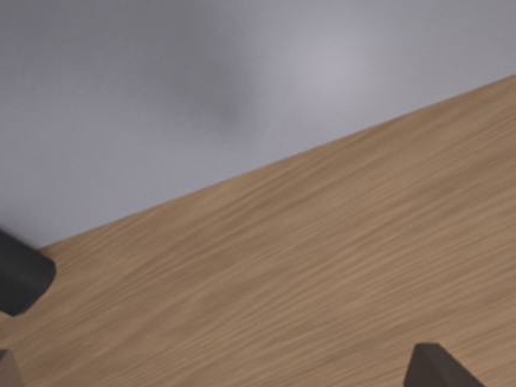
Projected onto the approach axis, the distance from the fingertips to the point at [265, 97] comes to 8.5 centimeters.
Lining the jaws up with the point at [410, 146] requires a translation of 7.8 centimeters to the right and 1.7 centimeters up.
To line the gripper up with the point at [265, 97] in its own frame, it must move 3.8 centimeters up.
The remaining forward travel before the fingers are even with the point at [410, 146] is 9.0 centimeters.
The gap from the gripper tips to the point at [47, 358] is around 16.9 centimeters.
